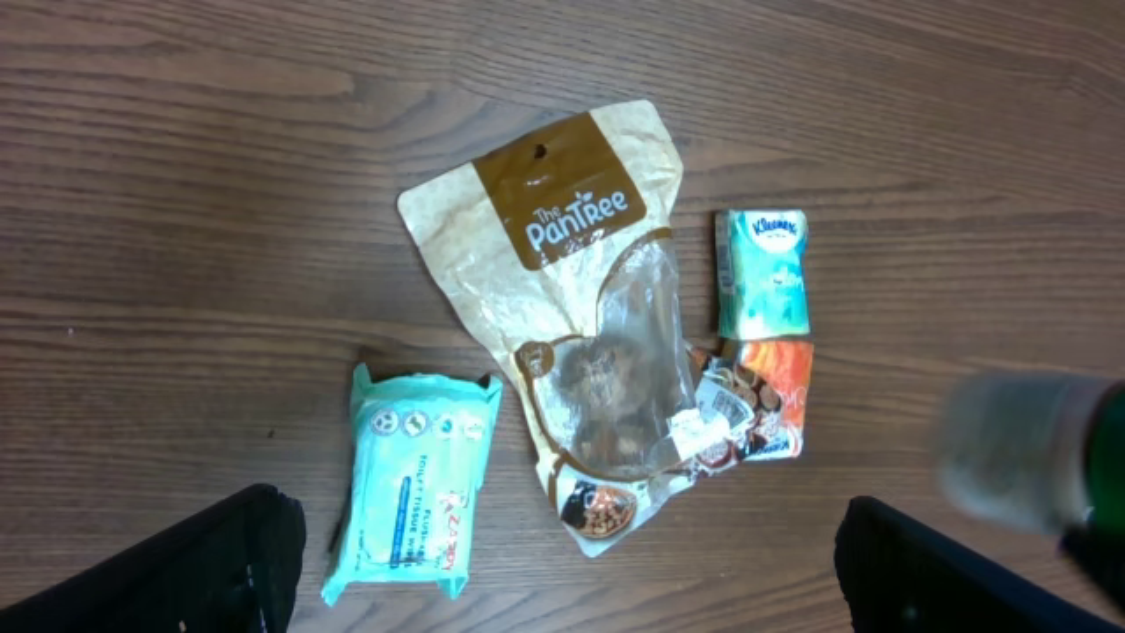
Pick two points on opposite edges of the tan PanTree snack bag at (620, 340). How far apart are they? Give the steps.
Real span ≈ 19.0 cm
Endpoints: (517, 141), (683, 460)
Span in pixels = √((683 - 517)² + (460 - 141)²) = 360 px
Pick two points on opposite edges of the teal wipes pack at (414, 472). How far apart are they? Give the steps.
Real span ≈ 10.8 cm
Endpoints: (399, 580), (429, 375)
Span in pixels = √((429 - 399)² + (580 - 375)²) = 207 px
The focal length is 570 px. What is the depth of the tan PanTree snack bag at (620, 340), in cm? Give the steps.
Distance = focal length × real span / span in pixels = 570 × 19.0 / 360 = 30.1 cm
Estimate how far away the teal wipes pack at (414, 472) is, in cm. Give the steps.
Distance = focal length × real span / span in pixels = 570 × 10.8 / 207 = 29.7 cm
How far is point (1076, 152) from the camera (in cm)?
42.3
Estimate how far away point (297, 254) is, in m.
0.285
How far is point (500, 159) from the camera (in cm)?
29.3
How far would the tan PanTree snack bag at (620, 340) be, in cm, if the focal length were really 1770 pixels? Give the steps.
Distance = focal length × real span / span in pixels = 1770 × 19.0 / 360 = 93.4 cm
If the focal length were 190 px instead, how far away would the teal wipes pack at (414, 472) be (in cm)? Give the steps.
Distance = focal length × real span / span in pixels = 190 × 10.8 / 207 = 9.9 cm
